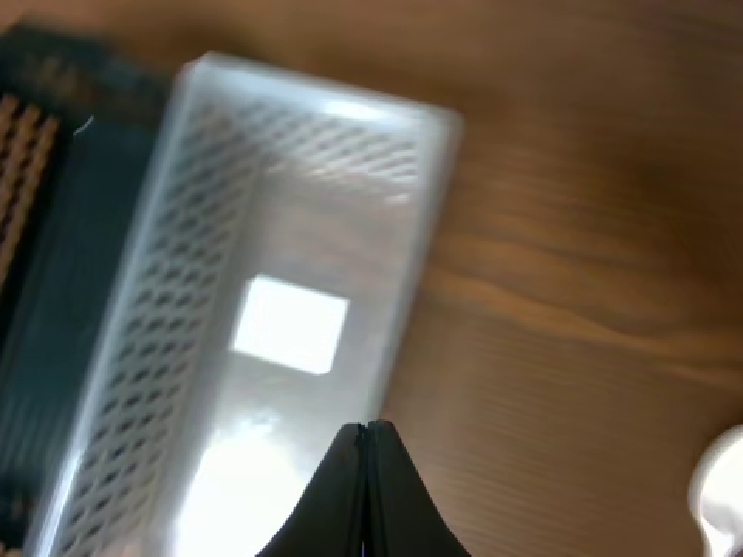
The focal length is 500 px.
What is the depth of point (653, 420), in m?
0.276
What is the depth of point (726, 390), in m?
0.272
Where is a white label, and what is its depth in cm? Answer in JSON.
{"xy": [291, 324], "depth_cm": 30.1}
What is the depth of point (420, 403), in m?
0.292
